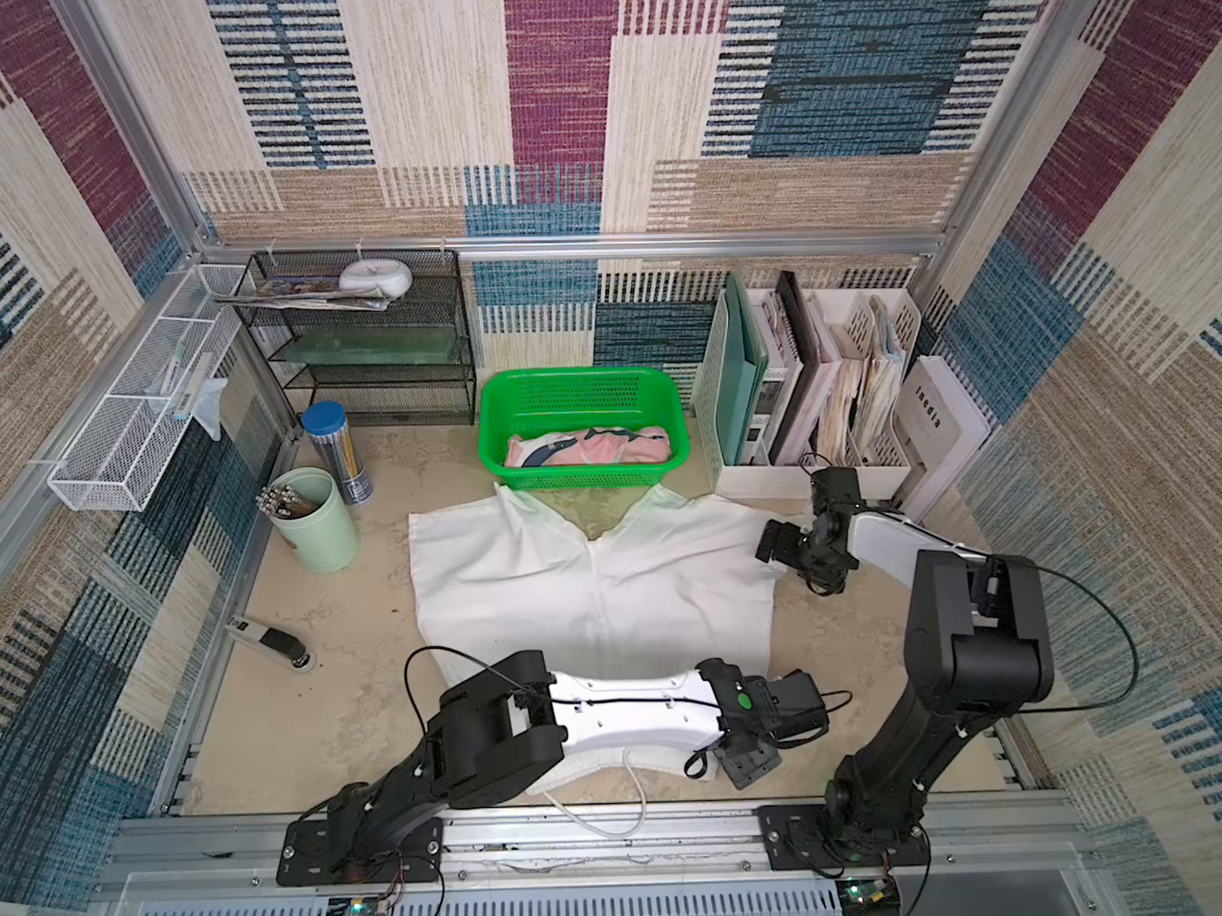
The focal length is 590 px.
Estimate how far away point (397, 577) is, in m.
1.002
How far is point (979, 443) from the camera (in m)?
0.919
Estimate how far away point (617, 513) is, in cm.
107.8
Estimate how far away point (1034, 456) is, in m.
0.819
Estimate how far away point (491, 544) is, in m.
1.028
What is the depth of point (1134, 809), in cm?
69.3
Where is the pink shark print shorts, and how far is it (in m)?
(601, 444), 1.068 m
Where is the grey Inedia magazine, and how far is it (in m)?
(939, 427), 0.956 m
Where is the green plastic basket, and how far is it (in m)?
(596, 426), 1.102 m
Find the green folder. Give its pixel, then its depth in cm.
(741, 376), 88.4 cm
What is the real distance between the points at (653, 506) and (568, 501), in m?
0.154
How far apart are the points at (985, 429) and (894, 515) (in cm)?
34.2
